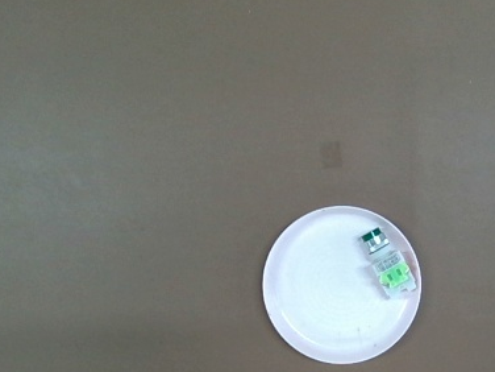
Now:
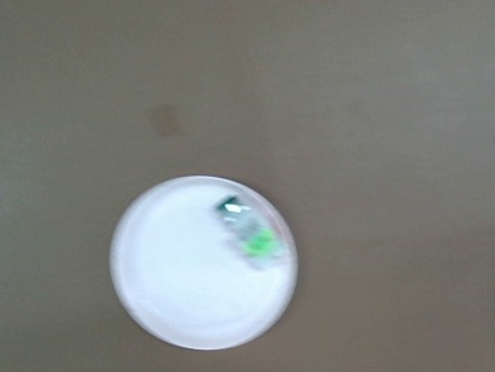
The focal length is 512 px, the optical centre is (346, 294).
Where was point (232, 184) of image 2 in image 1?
[379, 218]
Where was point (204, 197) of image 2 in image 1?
[352, 226]
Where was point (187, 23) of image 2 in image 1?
[367, 75]
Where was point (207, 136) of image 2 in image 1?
[364, 173]
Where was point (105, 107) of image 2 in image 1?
[284, 135]
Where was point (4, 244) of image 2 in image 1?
[174, 237]
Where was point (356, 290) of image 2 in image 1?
[468, 333]
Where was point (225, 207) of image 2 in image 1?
[370, 238]
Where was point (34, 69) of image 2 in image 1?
[233, 96]
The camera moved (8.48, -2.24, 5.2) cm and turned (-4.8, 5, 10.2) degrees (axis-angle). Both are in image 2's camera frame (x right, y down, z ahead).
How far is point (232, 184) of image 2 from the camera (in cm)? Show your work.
In image 1: (379, 218)
Lens distortion: small
Without the rotation = (379, 218) rotated by (4.8, -5, -10.2) degrees = (317, 173)
Parallax in x = 317 − 232 = 85 px
Pixels from centre = 317 − 346 = -29 px
Depth = (focal length × move right − pixels from centre × move ahead) / parallax = (512 × 8.48 − (-29) × 5.2) / 85 = (4341.76 − (-150.8)) / 85 = 4492.56 / 85 = 52.9 cm
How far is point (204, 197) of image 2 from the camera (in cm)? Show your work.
In image 1: (352, 226)
Lens distortion: small
Without the rotation = (352, 226) rotated by (4.8, -5, -10.2) degrees = (291, 186)
Parallax in x = 291 − 204 = 87 px
Pixels from centre = 291 − 346 = -55 px
Depth = (focal length × move right − pixels from centre × move ahead) / parallax = (512 × 8.48 − (-55) × 5.2) / 87 = (4341.76 − (-286)) / 87 = 4627.76 / 87 = 53.2 cm
